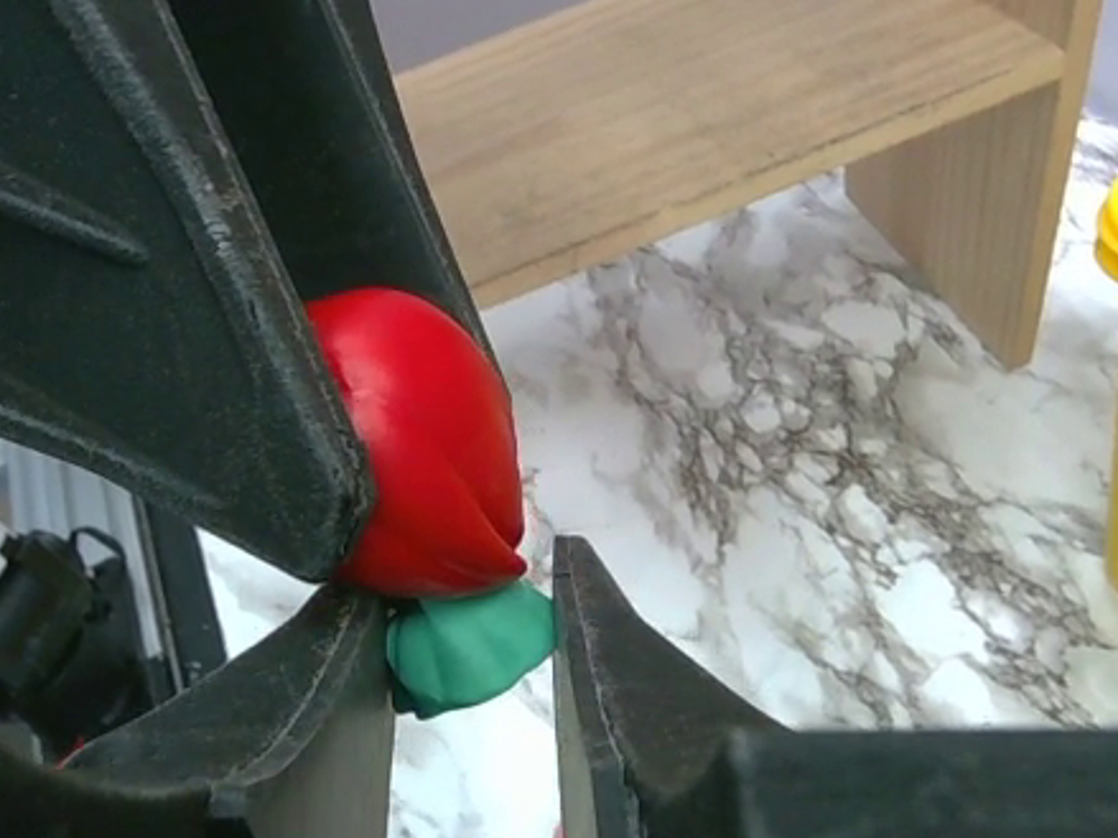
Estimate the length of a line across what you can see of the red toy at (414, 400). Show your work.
Real size ≈ 3.5 cm
Opposite edges: (401, 294), (439, 597)
Size in pixels = sqrt((439 - 401)^2 + (597 - 294)^2) = 305 px
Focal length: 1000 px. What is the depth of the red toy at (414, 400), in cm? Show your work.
Depth = focal length * real size / size in pixels = 1000 * 3.5 / 305 = 11.5 cm
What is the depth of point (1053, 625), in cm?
49.8
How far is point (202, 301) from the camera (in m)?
0.097
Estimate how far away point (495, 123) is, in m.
0.514
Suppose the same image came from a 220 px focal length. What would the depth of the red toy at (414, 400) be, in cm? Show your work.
Depth = focal length * real size / size in pixels = 220 * 3.5 / 305 = 2.5 cm
